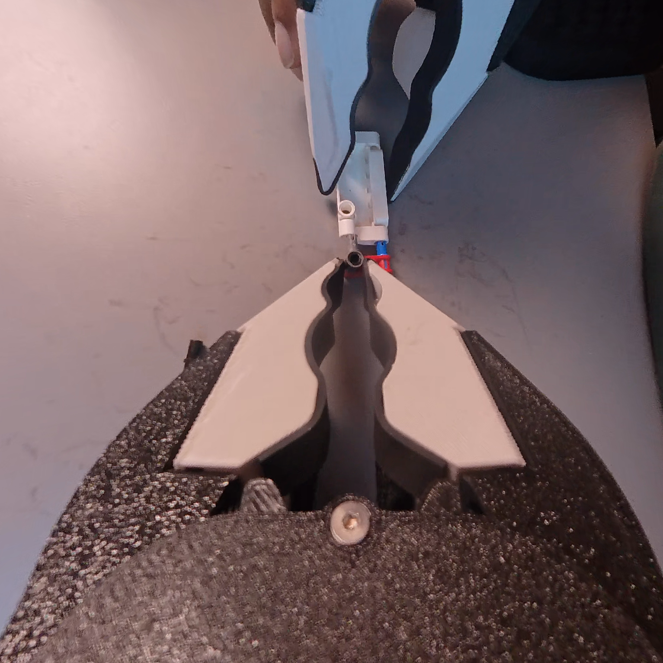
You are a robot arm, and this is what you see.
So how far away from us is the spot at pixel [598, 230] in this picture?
Roughly 0.195 meters.
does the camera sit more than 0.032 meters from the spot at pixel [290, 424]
yes
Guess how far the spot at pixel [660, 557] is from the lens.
That's 0.170 meters.
